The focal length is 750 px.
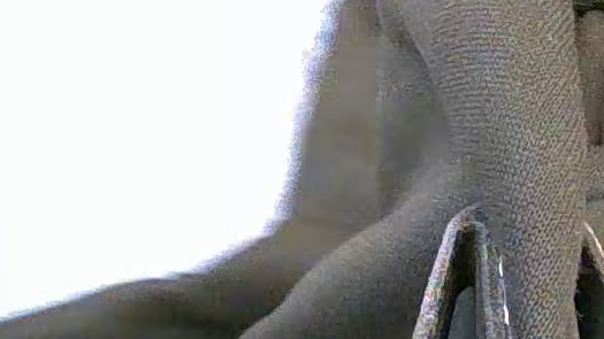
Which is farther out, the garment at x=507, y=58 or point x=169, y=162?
Point x=169, y=162, I'd say.
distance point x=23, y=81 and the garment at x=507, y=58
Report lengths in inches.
Approximately 10.1 in.
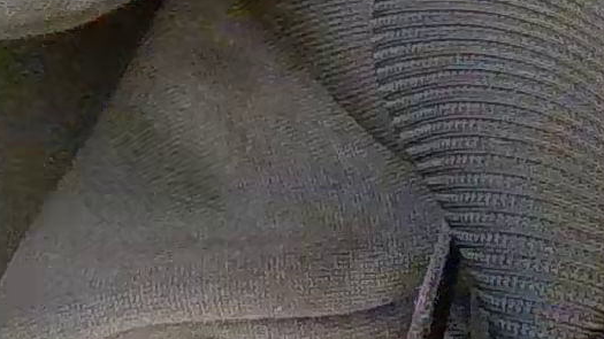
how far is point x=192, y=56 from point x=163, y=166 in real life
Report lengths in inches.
I'd say 0.8 in.
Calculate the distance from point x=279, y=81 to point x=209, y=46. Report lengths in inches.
Estimated: 0.6 in.
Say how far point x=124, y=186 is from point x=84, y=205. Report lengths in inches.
My estimate is 0.4 in.
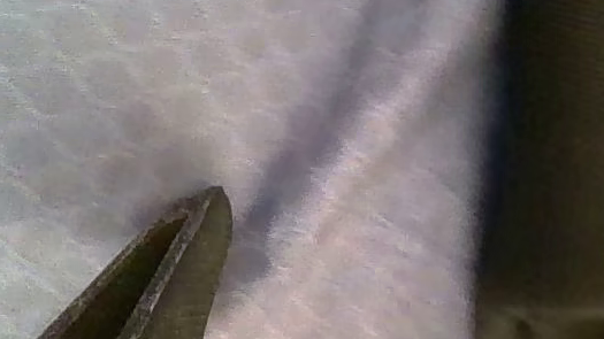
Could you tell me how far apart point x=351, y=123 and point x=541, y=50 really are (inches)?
Approximately 1.4 in.
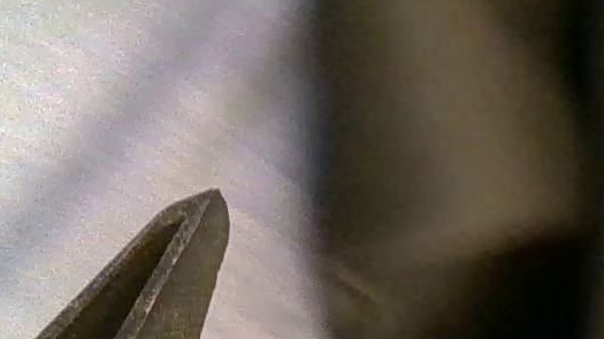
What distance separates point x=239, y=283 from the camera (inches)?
Roughly 6.7 in from the viewpoint.
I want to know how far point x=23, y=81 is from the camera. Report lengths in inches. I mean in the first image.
It's 12.9 in away.
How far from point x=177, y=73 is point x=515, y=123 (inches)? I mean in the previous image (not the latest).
They're about 2.4 in apart.
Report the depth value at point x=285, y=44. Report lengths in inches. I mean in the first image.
Looks like 13.5 in.
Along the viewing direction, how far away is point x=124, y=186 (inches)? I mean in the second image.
5.9 in.
